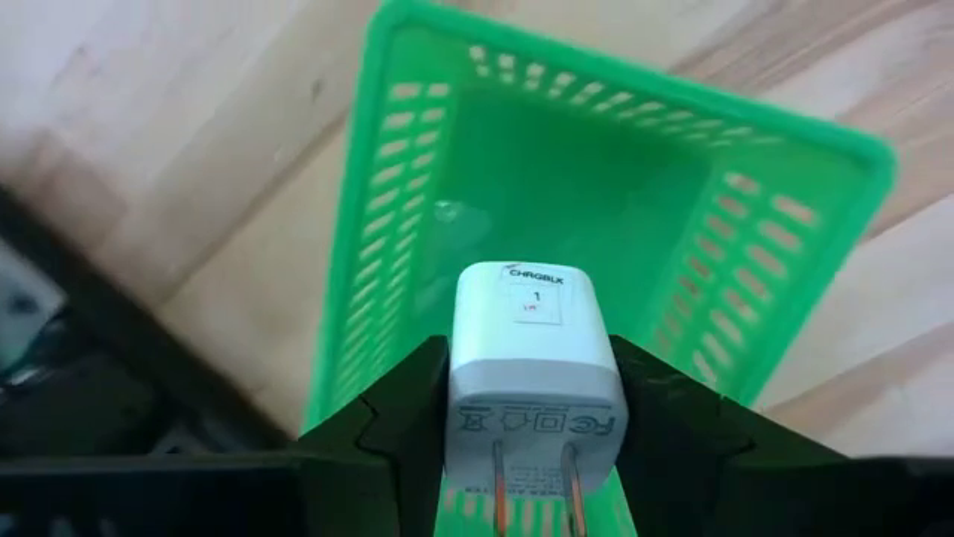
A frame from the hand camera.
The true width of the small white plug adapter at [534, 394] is 29 millimetres.
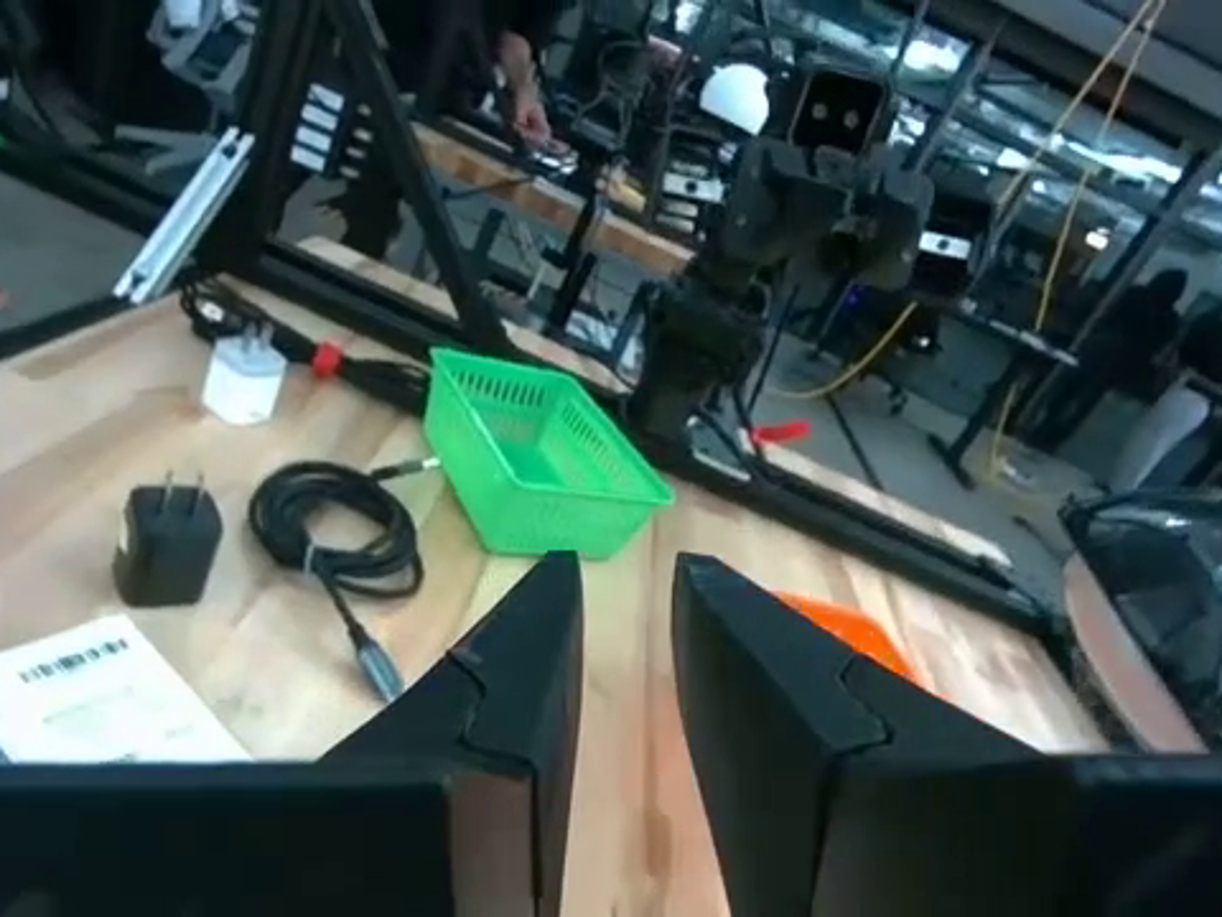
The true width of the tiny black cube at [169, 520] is 38 millimetres.
